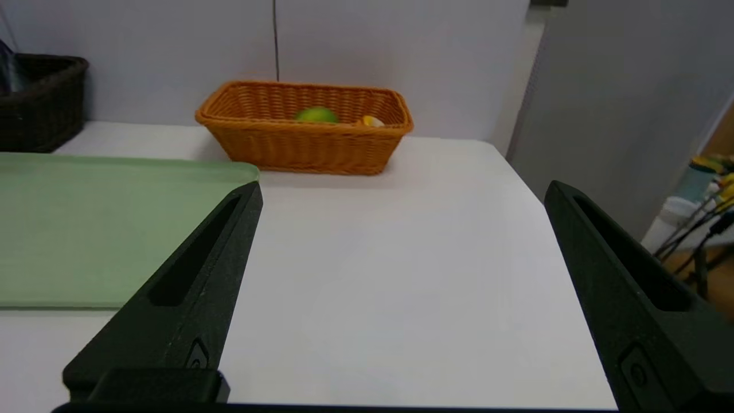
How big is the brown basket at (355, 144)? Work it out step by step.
Actual size ≈ 26.0 cm
Edge pixels: (198, 122), (404, 134)
Apparent size = √((404 - 198)² + (134 - 122)²) = 206 px
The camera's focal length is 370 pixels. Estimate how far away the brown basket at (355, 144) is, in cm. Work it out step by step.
Distance from the camera = focal length × actual size / apparent size = 370 × 26.0 / 206 = 46.7 cm
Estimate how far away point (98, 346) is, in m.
0.063
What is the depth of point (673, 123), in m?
0.847
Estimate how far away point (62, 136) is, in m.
0.551
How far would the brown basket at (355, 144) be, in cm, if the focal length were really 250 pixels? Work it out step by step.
Distance from the camera = focal length × actual size / apparent size = 250 × 26.0 / 206 = 31.6 cm
